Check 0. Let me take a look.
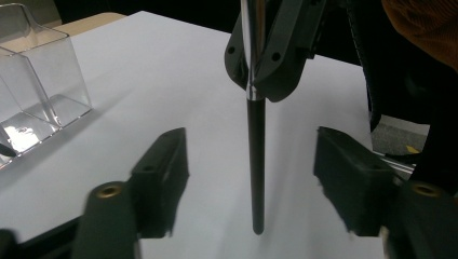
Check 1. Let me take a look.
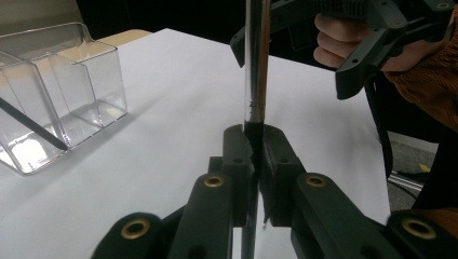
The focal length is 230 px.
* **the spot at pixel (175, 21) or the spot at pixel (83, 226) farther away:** the spot at pixel (175, 21)
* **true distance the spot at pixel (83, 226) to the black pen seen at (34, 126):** 9.7 cm
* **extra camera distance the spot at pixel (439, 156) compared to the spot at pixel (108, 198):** 17.7 cm
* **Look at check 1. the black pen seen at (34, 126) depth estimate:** 20.0 cm
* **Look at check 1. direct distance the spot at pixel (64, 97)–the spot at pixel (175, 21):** 107.3 cm
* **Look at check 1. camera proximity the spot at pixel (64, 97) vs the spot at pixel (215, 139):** the spot at pixel (64, 97)
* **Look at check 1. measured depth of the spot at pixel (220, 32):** 105.8 cm
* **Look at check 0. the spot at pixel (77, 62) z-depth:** 22.7 cm
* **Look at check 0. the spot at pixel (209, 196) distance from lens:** 20.4 cm
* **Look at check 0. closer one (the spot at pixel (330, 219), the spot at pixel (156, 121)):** the spot at pixel (330, 219)
